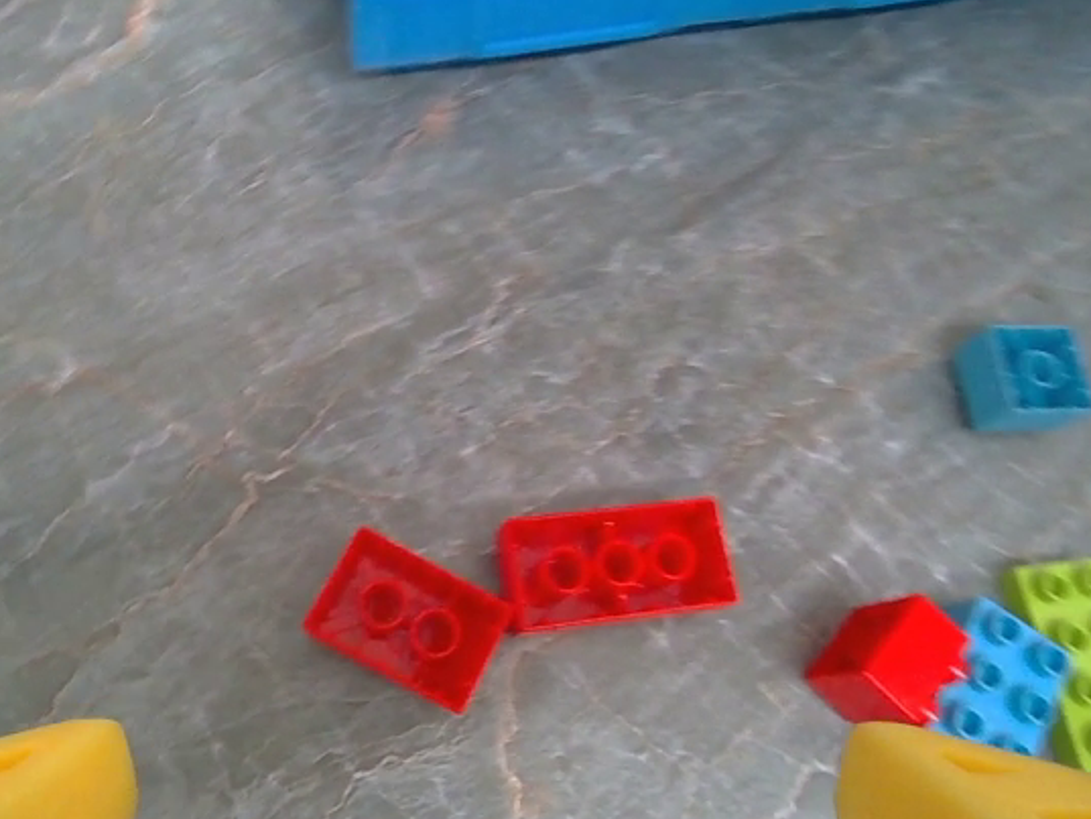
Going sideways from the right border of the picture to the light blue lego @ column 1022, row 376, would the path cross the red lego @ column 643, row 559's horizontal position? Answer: no
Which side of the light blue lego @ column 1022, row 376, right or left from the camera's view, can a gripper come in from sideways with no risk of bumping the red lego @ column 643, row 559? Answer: right
